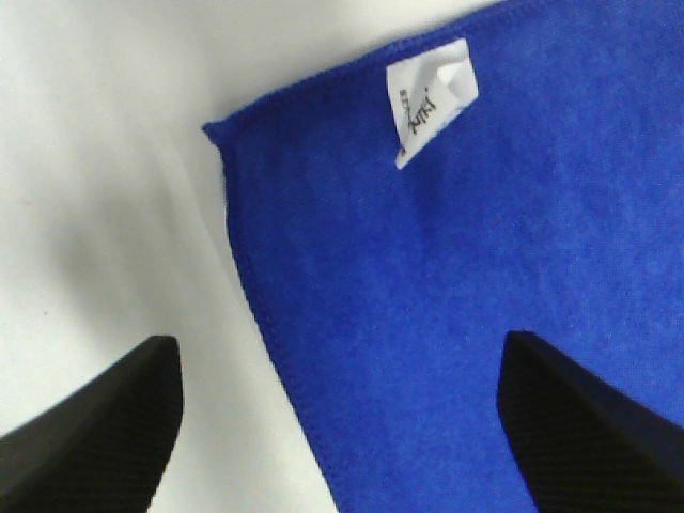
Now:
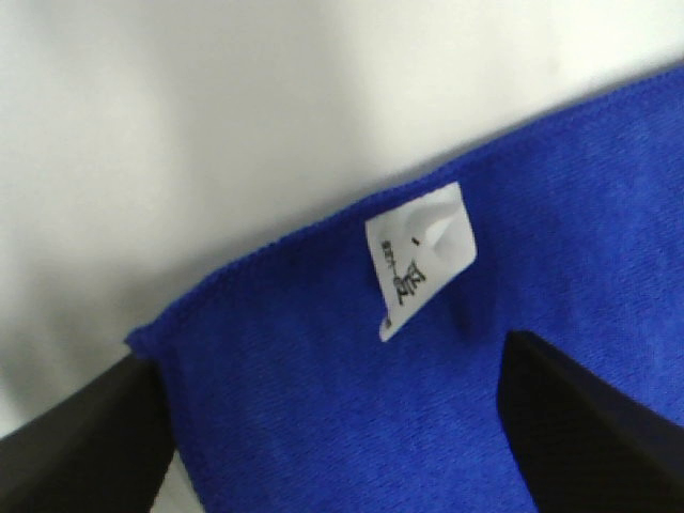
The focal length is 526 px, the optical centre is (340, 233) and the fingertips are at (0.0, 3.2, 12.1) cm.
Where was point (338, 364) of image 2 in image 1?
[360, 195]
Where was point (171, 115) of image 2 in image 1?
out of view
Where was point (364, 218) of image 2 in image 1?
[386, 64]
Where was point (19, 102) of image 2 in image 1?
out of view
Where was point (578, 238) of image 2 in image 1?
[564, 98]
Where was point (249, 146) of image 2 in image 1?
out of view
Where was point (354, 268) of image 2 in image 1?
[374, 112]
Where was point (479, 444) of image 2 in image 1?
[472, 277]
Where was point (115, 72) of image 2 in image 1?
out of view
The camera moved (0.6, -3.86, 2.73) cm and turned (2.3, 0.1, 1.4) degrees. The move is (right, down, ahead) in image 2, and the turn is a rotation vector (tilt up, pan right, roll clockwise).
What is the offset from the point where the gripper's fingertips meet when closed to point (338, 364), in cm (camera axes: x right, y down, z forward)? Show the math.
Match in image 1: (360, 195)
Lens distortion: small
Corrected for the turn = (360, 195) rotated by (-2.3, -0.1, -1.4) degrees = (358, 216)
Disparity in y = 216 - 364 = -148 px
Pixels from centre = 216 - 233 = -17 px
Depth = (focal length * move down - pixels from centre * move ahead) / disparity = (526 * (-3.86) - (-17) * 2.73) / (-148) = (-2030.36 - (-46.41)) / (-148) = -1983.95 / (-148) = 13.4 cm
Right of the camera = (x - centre x) * depth / focal length = (338 - 340) * 13.4 / 526 = -0.1 cm
Down from the camera = (y - centre y) * depth / focal length = (364 - 233) * 13.4 / 526 = 3.3 cm
From the fingertips = (right, down, depth) - fingertips = (-0.1, 3.3, 13.4) - (0.0, 3.2, 12.1) = (-0.1, 0.1, 1.3) cm
Between the fingers? maybe
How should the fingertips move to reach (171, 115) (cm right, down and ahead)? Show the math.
Match in image 1: out of view, so can't triangulate
Depth: about 11.4 cm
Right of the camera = (x - centre x) * depth / focal length = (171 - 340) * 11.4 / 526 = -3.7 cm
Down from the camera = (y - centre y) * depth / focal length = (115 - 233) * 11.4 / 526 = -2.6 cm
From the fingertips = (right, down, depth) - fingertips = (-3.7, -2.6, 11.4) - (0.0, 3.2, 12.1) = (-3.7, -5.8, -0.7) cm
Between the fingers? no
